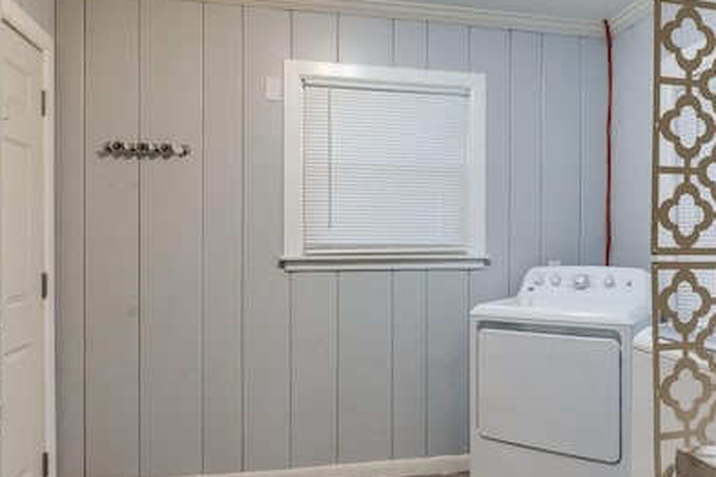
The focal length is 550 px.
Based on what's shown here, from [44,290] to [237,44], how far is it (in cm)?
145

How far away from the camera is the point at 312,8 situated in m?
2.84

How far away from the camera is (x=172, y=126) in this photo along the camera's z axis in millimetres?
2729

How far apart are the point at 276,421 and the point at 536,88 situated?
7.41 feet

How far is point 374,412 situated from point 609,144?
1987 millimetres

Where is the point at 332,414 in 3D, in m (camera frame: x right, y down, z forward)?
(-0.13, 0.90, 2.83)

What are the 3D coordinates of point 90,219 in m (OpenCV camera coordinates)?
(-1.25, -0.09, 2.66)

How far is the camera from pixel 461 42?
298cm

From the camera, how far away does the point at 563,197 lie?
306cm

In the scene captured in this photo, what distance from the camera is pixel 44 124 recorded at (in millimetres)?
2526

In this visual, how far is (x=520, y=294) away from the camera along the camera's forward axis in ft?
9.40

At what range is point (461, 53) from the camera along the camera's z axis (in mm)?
2978

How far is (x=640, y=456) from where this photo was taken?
1.39 metres

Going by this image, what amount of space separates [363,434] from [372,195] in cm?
124

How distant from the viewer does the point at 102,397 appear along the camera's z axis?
2.67m

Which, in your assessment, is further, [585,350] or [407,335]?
[407,335]

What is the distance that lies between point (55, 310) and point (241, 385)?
0.91 meters

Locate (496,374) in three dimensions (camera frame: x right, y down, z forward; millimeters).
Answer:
(608, 593, 2378)

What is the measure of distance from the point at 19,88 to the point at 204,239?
0.97m

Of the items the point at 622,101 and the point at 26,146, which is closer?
the point at 26,146
